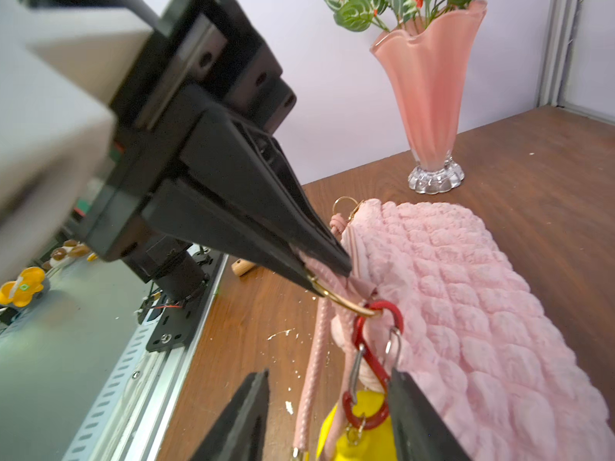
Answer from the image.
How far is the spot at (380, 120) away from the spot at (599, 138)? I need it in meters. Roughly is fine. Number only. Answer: 0.39
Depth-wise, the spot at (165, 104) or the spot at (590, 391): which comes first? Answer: spot at (165, 104)
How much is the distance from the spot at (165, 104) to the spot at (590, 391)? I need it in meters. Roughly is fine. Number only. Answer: 0.25
